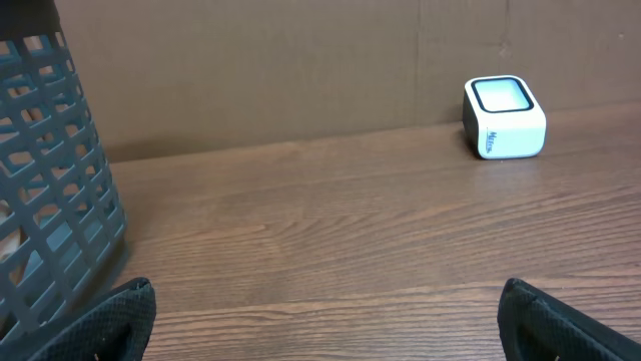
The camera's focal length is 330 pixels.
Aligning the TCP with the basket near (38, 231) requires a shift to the left.
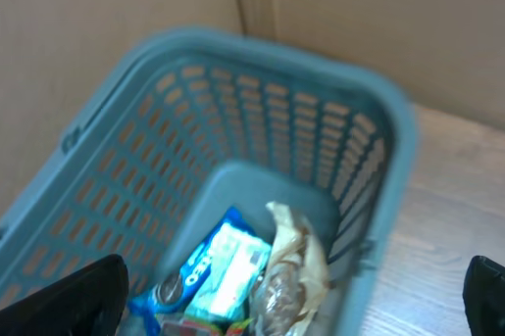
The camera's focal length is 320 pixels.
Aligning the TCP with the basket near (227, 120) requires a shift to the left.
